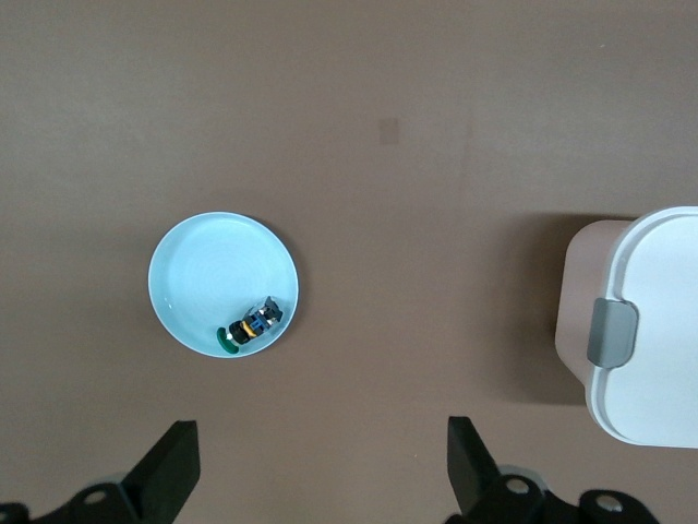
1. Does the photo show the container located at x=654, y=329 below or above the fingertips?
above
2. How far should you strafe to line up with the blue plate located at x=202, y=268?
left: 18 centimeters
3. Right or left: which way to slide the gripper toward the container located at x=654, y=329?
right
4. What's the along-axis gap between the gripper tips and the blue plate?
37 centimeters
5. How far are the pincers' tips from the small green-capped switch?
36 centimeters
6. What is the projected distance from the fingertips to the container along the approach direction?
22 centimeters
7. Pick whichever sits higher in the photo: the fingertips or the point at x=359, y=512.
the fingertips
